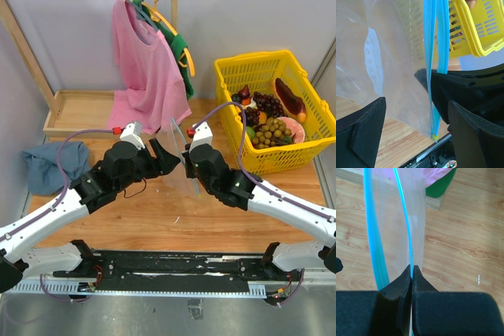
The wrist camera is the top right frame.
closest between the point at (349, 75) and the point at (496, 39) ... the point at (349, 75)
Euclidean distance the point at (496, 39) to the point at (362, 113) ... 22.6 in
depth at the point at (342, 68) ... 13.4 in
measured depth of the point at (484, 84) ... 5.5 in
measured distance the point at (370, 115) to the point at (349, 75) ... 11.2 in
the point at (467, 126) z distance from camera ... 3.6 in
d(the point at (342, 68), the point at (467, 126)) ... 13.1 in
